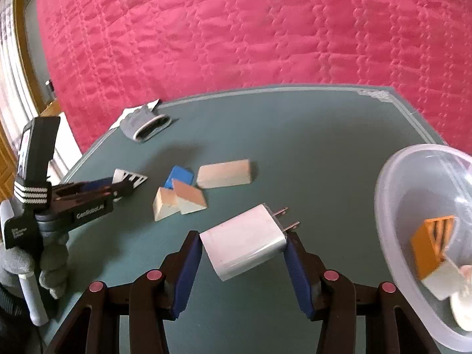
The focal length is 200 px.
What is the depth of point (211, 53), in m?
0.438
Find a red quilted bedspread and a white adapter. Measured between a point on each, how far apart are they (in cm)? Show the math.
Red quilted bedspread: pixel (131, 31), depth: about 40.3 cm
White adapter: pixel (241, 242), depth: about 10.8 cm
Gap in the image plane: about 56.2 cm
Depth gap = 40.3 - 10.8 = 29.5 cm
Straight-line distance = sqrt(gap in the image plane^2 + depth gap^2) = sqrt(56.2^2 + 29.5^2) = 63.5 cm
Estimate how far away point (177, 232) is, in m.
0.193
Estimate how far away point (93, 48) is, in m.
0.434
